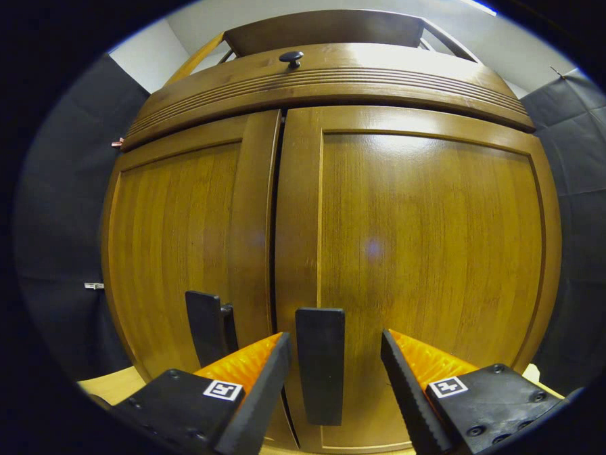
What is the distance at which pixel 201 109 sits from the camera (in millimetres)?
193

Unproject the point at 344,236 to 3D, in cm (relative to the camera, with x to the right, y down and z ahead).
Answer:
(2.9, 0.7, 14.8)

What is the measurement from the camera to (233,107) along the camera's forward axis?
182 mm

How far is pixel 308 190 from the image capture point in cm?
15.4

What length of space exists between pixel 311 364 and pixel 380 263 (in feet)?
0.302

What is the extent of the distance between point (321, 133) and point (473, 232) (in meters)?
0.147

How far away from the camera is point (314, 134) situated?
158 mm

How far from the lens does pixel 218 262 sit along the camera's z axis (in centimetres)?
17.2

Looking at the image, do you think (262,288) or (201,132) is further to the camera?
(201,132)

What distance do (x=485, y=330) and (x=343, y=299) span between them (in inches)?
5.14

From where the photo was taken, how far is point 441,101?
14.0cm

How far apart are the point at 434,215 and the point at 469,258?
47mm

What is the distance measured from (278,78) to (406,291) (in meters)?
0.259

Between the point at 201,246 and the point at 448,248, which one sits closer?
the point at 448,248

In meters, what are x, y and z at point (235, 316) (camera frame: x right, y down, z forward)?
(-0.060, 0.083, 0.163)

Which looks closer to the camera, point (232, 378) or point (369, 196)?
point (232, 378)

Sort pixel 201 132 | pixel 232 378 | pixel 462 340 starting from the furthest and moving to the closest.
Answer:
pixel 201 132
pixel 462 340
pixel 232 378

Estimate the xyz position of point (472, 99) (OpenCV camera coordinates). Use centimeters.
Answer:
(16.5, -15.5, 13.2)

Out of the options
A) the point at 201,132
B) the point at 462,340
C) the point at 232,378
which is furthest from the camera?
the point at 201,132

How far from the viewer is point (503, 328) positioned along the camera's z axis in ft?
0.351

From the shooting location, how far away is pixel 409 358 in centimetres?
8.5

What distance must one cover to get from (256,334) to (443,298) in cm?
15.0

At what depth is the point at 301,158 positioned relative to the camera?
15.8 cm
